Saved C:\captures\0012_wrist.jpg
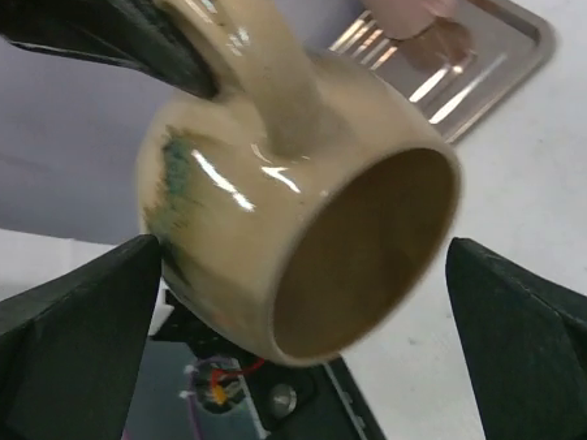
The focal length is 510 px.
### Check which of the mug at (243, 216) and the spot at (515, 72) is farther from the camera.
spot at (515, 72)

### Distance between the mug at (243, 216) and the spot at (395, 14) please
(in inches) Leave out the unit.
20.0

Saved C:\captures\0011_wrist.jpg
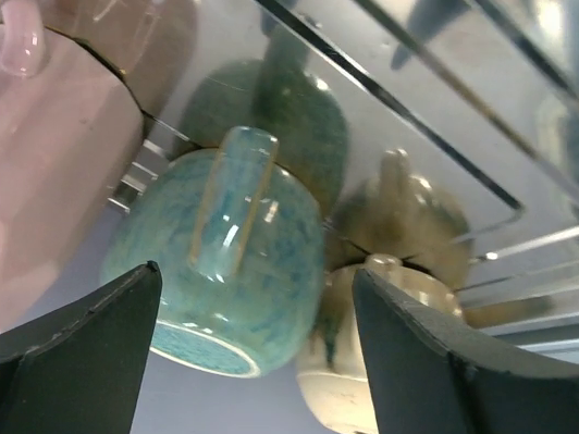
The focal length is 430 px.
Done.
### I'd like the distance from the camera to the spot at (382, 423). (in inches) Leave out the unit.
4.3

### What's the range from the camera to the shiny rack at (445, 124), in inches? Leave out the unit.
6.5

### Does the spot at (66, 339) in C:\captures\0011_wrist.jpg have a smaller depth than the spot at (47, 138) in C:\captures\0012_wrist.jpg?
Yes.

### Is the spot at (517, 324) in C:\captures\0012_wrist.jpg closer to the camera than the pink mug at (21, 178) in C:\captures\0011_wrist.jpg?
Yes.

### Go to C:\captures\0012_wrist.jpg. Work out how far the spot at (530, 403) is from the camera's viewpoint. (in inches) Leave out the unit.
3.7

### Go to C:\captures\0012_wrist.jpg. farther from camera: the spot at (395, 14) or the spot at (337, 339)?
spot at (395, 14)

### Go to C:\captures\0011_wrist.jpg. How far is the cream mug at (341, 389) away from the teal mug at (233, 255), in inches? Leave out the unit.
4.4

